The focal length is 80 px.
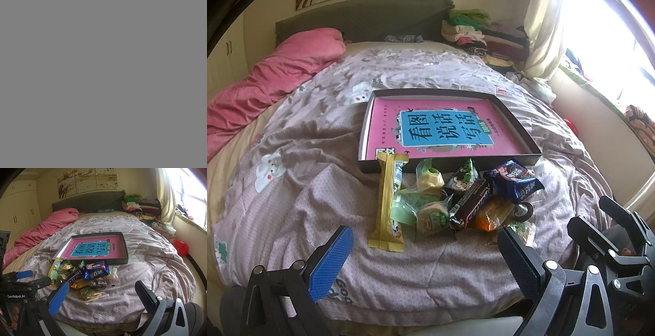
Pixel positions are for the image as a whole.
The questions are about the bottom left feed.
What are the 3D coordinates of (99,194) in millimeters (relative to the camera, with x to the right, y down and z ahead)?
(-86, -1691, 1611)

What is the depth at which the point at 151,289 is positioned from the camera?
0.187m

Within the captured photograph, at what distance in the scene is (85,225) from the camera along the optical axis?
689 millimetres

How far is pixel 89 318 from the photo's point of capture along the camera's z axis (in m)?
0.152

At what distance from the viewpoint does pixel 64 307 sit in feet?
0.559

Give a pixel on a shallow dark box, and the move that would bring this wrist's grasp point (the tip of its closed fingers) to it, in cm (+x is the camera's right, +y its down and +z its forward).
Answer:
(126,250), offset (8.9, -6.6, 16.2)

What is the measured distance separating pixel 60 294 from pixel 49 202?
3021 mm

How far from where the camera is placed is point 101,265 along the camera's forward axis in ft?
0.689

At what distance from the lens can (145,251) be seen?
1.017 feet

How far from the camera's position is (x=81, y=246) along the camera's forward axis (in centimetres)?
39.4

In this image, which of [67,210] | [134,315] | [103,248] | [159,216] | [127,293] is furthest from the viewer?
[159,216]

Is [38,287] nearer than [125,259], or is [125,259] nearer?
[38,287]

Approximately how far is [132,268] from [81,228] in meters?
0.572

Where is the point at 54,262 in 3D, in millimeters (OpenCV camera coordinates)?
(-173, 16, 251)

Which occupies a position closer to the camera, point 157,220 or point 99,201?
point 157,220

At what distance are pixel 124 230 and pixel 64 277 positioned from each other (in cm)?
49.4

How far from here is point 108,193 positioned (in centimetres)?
157.3

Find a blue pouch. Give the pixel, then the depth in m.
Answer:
[96, 271], 0.194 m

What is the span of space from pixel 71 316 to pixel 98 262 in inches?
6.96

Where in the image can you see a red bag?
(181, 247)
